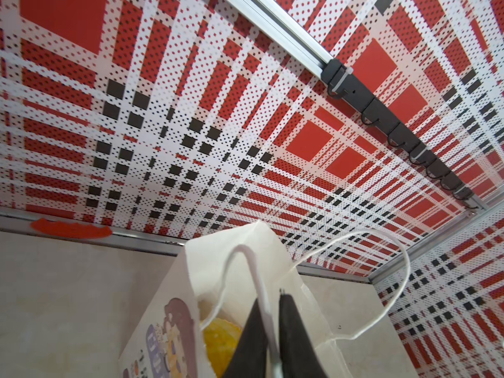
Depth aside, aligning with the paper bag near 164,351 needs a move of 4.2 inches left and 5.6 inches down.
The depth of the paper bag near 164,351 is 8.2 inches.
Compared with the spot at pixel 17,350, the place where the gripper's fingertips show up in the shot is higher.
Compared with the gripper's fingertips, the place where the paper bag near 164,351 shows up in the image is lower.
